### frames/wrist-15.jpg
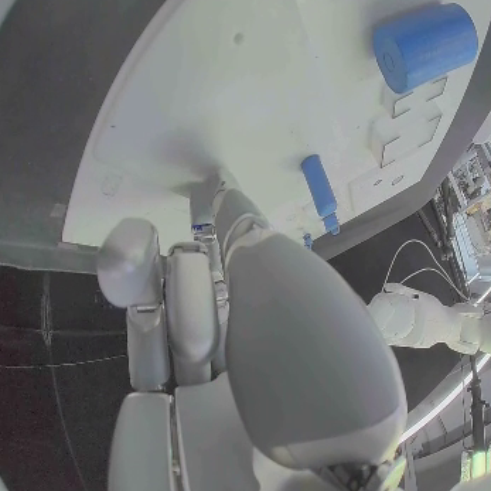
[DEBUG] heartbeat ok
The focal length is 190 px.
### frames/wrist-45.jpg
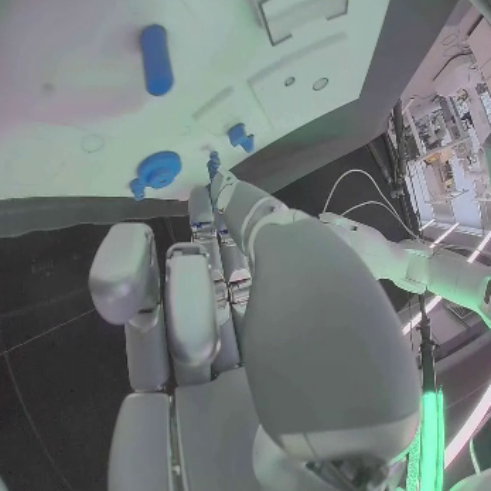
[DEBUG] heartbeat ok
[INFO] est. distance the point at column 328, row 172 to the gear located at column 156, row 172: 636 millimetres
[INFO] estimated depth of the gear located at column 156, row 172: 237 millimetres
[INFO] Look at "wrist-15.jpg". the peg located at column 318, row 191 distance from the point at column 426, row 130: 133 millimetres
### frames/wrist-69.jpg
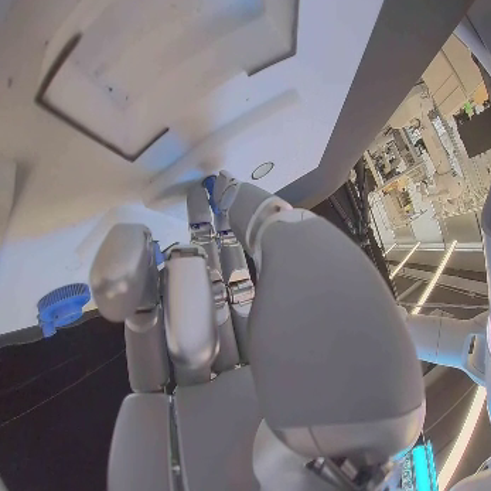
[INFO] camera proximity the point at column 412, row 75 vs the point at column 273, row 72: the point at column 273, row 72
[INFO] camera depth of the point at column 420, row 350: 295 millimetres
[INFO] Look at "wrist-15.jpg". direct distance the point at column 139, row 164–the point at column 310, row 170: 128 millimetres
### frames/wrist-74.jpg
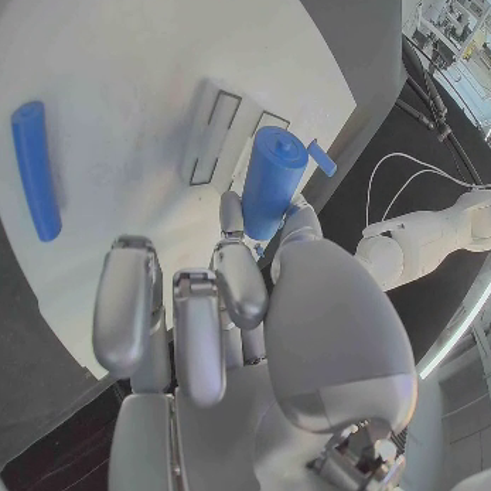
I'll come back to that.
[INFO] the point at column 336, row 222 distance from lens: 722 millimetres
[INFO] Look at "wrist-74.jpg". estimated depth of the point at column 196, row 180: 135 millimetres
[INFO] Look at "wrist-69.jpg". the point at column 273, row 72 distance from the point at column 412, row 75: 186 millimetres
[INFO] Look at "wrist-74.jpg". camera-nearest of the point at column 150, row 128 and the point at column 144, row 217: the point at column 150, row 128
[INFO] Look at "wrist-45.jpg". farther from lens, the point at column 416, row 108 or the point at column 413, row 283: the point at column 416, row 108
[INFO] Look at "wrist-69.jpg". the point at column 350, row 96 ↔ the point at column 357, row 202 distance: 630 millimetres
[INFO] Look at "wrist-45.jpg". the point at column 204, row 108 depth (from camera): 192 millimetres
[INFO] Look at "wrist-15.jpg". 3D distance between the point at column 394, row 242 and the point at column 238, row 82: 798 millimetres
